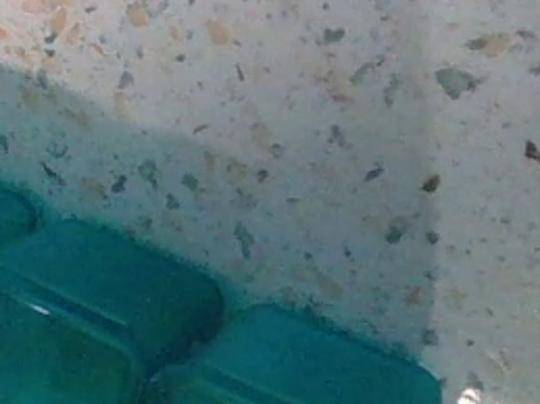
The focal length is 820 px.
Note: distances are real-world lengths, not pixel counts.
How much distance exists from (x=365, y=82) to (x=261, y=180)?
18 millimetres

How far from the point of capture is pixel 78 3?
0.340ft

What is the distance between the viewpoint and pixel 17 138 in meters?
0.11

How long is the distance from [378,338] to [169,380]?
0.03 meters

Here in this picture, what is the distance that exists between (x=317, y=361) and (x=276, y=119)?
1.12 inches

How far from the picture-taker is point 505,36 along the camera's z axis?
0.09m

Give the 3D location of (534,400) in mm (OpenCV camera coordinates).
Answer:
(30, 23, 94)

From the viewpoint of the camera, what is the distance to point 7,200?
11.0 centimetres

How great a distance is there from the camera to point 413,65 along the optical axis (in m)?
0.09

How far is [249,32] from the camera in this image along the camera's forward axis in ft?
0.32

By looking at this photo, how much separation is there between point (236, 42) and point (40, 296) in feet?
0.12

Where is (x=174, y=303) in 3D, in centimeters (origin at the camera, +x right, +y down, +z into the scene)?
(-1.1, 1.2, 9.5)

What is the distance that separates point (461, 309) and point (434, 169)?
0.02 metres

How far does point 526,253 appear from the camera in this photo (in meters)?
0.09

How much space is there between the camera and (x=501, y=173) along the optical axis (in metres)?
0.09

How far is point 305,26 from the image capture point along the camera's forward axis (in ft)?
0.31

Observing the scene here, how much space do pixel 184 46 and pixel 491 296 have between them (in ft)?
0.15

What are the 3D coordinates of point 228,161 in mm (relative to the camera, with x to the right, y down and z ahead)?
(-5, -5, 101)
